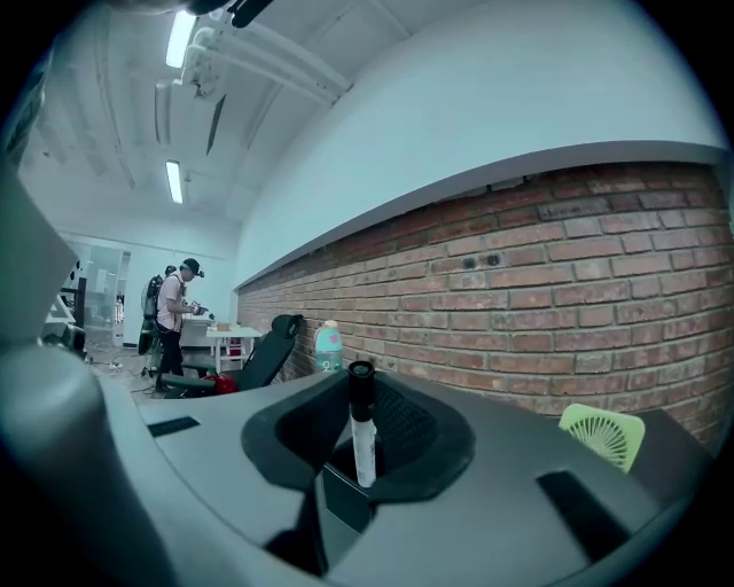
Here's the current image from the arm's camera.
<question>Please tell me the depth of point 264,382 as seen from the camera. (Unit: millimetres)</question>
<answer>approximately 776 mm</answer>
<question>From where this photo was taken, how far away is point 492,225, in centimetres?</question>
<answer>approximately 45.1 cm</answer>
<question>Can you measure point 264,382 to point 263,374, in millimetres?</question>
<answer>approximately 75 mm</answer>
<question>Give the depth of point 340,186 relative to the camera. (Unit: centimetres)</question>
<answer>approximately 78.7 cm</answer>
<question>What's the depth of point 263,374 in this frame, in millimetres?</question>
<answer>approximately 837 mm</answer>
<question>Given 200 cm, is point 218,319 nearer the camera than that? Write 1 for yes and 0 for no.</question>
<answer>0</answer>
